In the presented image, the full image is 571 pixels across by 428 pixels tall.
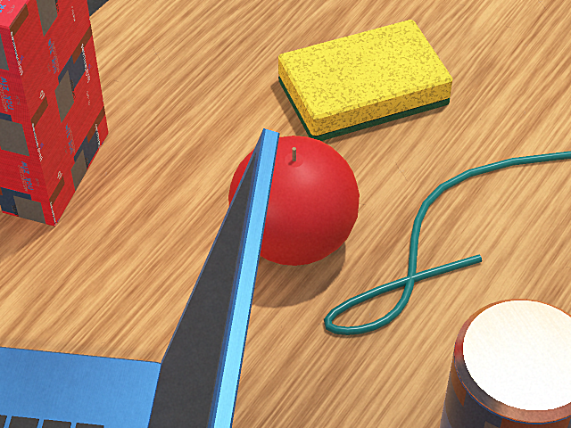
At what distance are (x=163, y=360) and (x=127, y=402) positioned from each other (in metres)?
0.03

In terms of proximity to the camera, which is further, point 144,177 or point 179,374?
point 144,177

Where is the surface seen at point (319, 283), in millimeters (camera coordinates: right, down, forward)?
(22, 45, 790)

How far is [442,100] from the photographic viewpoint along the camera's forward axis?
886 millimetres

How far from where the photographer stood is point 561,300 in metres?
0.78

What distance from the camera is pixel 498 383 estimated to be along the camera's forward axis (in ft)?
2.02

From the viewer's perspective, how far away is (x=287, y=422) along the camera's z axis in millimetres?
727

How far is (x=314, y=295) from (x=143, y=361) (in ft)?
0.39

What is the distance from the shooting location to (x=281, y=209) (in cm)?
74.5

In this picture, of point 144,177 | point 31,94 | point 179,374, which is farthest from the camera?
point 144,177

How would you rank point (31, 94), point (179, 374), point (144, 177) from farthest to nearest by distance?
point (144, 177)
point (31, 94)
point (179, 374)

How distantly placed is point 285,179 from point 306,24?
235 millimetres

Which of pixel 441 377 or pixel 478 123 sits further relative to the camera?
pixel 478 123

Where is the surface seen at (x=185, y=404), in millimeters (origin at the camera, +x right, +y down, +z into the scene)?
(-46, 87, 567)

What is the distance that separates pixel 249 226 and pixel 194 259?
27.2cm

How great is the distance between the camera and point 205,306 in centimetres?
59.6

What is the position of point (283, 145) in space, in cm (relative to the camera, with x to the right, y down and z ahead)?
(-0.1, -4.2, 76.6)

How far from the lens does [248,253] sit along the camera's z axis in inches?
20.76

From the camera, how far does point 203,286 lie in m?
0.63

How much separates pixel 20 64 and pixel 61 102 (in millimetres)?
72

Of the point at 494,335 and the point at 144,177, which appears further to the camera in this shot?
the point at 144,177

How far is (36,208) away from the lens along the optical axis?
811 millimetres

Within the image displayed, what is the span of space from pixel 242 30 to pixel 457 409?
40.5 centimetres
